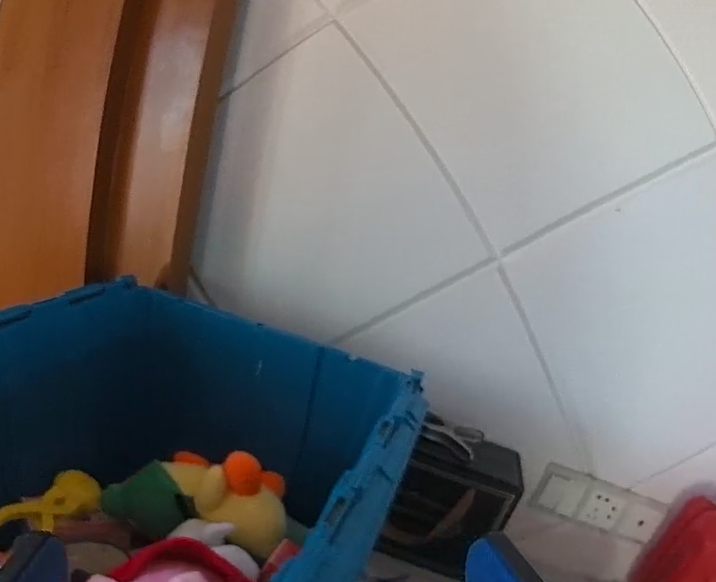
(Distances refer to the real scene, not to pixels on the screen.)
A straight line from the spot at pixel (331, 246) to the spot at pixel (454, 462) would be 0.34 m long.
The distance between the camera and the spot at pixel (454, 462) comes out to 0.60 m.
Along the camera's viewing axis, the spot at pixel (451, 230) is 0.66 m out.
